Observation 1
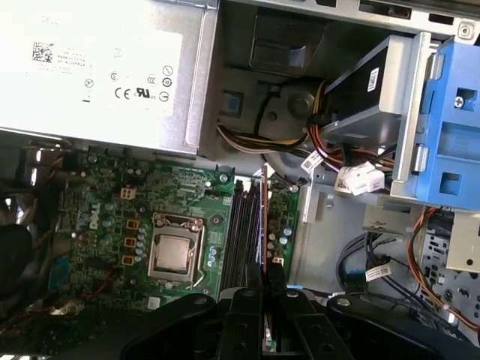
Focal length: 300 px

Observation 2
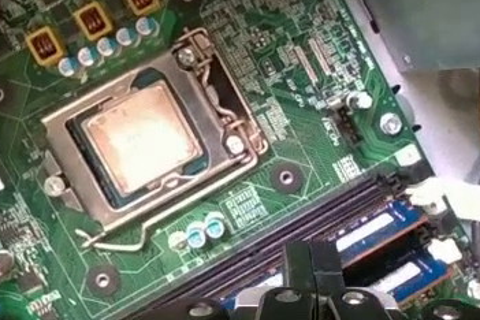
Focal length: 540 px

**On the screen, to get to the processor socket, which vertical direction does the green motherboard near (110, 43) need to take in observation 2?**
down

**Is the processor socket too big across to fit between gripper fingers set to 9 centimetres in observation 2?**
no

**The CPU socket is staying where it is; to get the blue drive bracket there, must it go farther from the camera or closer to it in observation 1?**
farther

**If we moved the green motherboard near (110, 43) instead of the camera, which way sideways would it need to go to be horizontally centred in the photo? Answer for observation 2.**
right

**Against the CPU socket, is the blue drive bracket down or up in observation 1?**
up

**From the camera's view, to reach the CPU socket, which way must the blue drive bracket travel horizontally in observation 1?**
left

